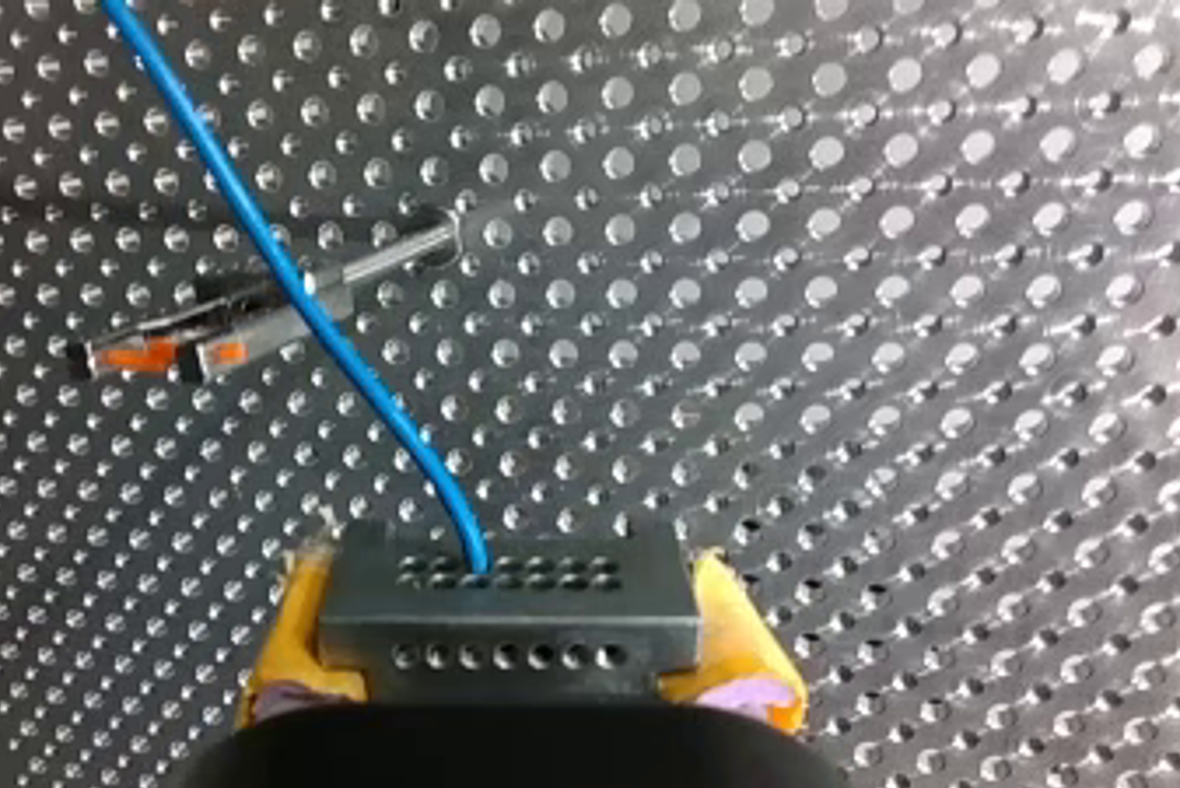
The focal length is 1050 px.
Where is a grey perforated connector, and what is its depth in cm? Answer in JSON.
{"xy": [509, 593], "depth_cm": 11.6}
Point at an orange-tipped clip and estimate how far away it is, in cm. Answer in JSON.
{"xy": [166, 355], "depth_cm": 20.2}
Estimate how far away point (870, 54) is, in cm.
29.2
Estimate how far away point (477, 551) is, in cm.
12.2
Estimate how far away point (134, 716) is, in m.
0.461
